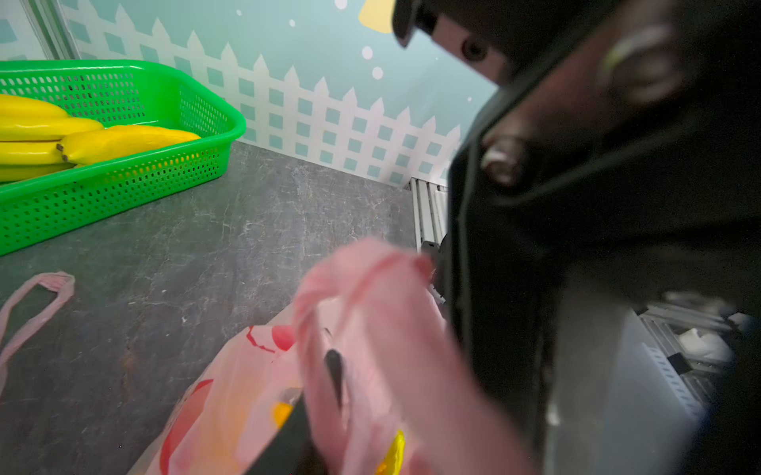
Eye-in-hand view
Give the two-axis move, ignoring depth, that centers the gripper on the banana at (85,147). Report lengths in centimeters. Format: JSON Use signs: + is right and up.
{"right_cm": -35.5, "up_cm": 2.8}
In this picture, how far from the camera is the banana at (85,147), in centimeters? Format: JSON
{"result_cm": 31.5}
